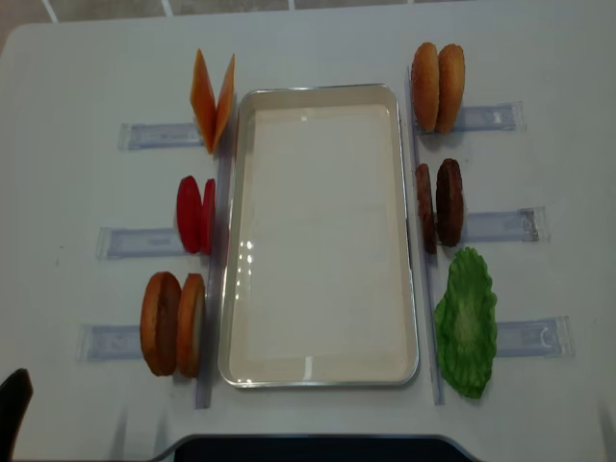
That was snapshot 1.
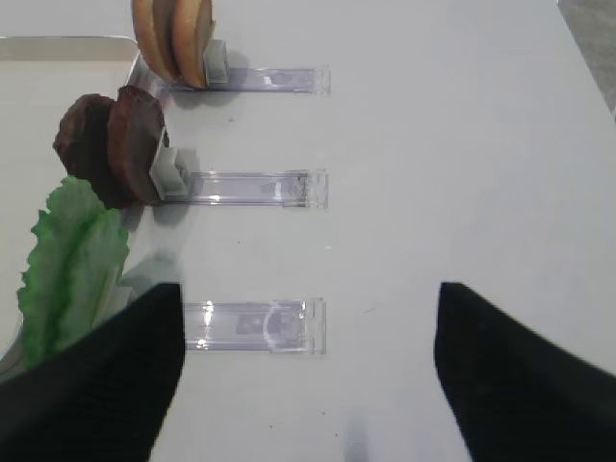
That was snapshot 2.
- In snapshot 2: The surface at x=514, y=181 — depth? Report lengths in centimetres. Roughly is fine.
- ~39 centimetres.
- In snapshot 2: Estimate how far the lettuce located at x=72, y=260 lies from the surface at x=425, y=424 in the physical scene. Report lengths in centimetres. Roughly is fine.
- ~22 centimetres.
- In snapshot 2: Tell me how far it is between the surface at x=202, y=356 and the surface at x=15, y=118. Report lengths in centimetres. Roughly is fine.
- ~28 centimetres.
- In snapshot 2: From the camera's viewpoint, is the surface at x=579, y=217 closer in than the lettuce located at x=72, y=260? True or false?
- False.
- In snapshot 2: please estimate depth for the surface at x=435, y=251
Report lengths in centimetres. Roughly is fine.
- ~35 centimetres.
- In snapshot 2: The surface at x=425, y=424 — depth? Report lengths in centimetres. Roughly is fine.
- ~28 centimetres.
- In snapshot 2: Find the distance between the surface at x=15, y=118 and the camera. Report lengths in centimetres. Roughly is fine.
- ~42 centimetres.
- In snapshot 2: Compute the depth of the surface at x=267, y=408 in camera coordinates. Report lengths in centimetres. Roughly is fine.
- ~29 centimetres.
